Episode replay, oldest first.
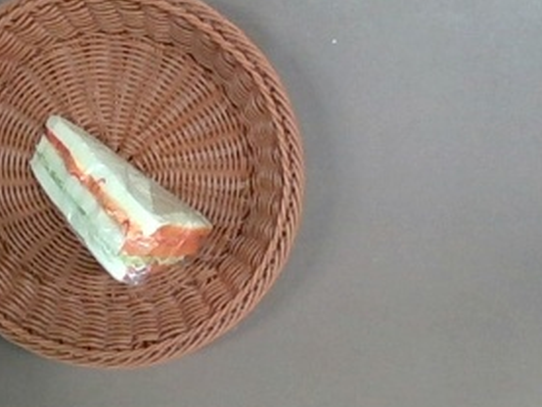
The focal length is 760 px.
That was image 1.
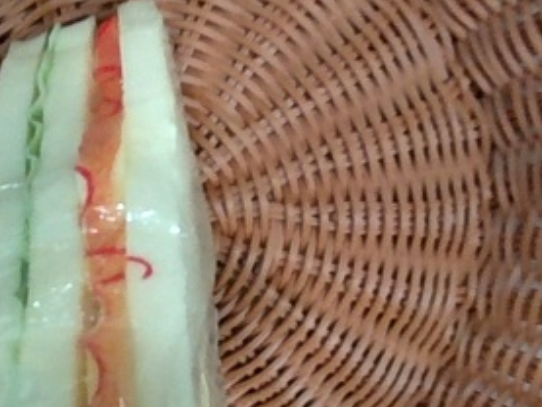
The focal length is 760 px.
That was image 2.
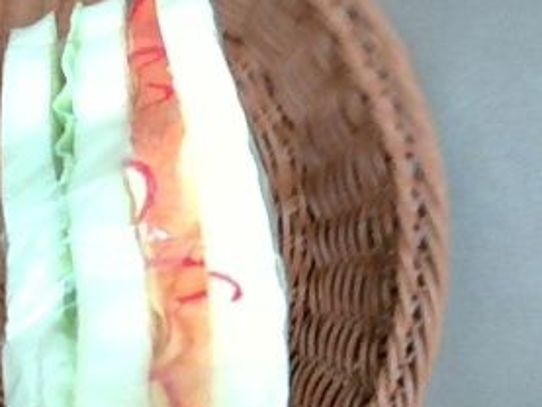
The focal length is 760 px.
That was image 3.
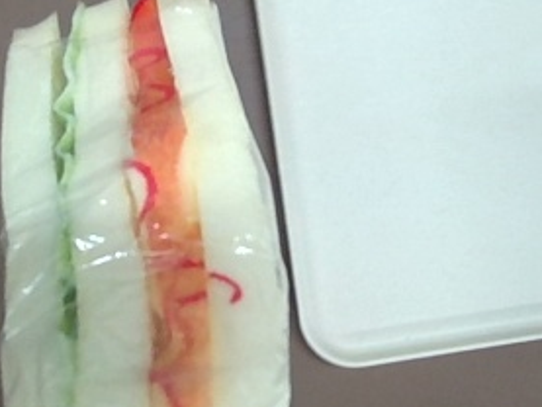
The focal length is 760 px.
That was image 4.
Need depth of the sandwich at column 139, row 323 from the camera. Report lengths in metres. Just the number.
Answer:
0.120
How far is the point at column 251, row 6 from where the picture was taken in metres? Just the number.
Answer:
0.444
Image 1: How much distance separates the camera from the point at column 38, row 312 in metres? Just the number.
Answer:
0.590
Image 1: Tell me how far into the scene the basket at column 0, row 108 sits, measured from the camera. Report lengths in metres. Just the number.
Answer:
0.579
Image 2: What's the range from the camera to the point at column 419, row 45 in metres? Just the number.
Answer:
0.235
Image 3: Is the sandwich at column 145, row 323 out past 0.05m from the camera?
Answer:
yes
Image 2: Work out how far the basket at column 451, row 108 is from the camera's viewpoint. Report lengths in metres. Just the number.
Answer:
0.236
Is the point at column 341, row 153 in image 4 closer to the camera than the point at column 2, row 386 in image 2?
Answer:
no
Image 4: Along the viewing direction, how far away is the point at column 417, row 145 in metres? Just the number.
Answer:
0.459
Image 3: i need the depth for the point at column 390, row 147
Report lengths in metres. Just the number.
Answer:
0.235
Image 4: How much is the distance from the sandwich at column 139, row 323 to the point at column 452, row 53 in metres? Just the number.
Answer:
0.375
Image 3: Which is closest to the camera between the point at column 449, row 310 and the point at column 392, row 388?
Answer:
point at column 392, row 388
